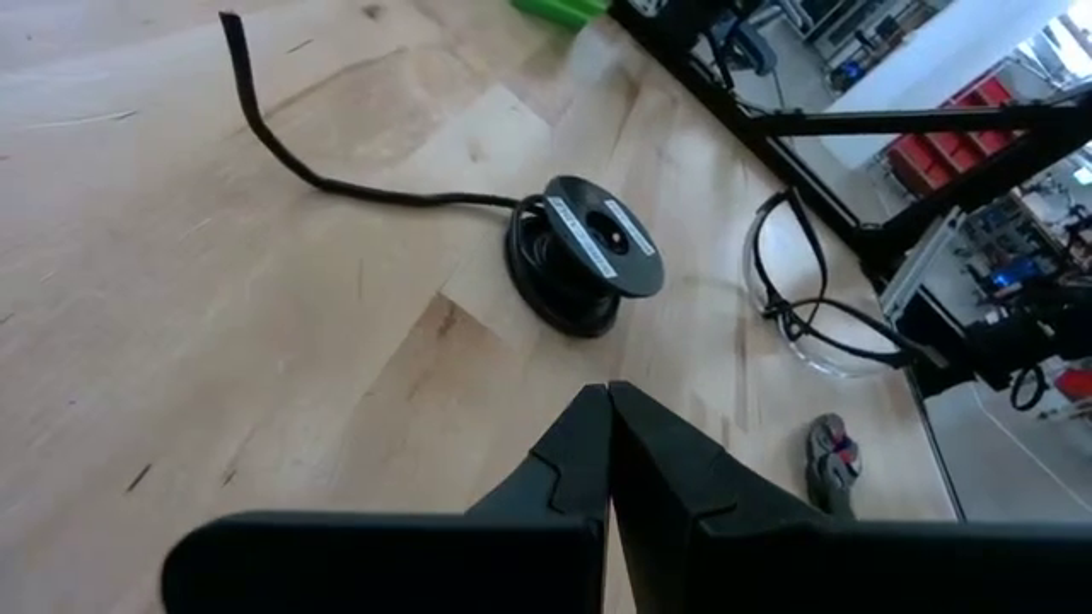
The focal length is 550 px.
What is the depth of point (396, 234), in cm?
21.3
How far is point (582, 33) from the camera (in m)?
0.503
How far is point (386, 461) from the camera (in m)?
0.160
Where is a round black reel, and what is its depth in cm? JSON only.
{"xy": [582, 254], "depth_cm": 22.4}
